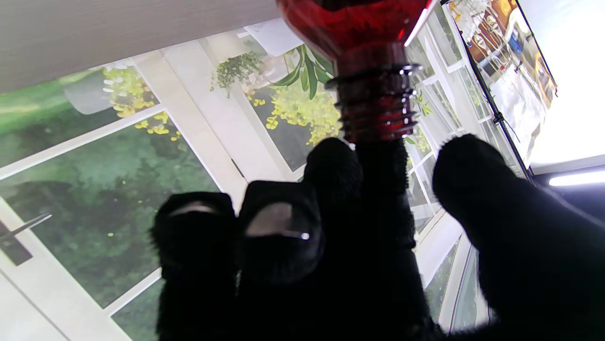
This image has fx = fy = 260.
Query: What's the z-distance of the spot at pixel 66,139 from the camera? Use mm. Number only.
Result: 335
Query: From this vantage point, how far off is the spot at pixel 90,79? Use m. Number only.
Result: 0.358
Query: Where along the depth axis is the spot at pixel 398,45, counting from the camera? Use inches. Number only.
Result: 3.2
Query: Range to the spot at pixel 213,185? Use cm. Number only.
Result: 43.3
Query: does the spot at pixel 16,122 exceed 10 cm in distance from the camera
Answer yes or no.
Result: yes
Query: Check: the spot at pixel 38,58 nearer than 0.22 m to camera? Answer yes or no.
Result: no
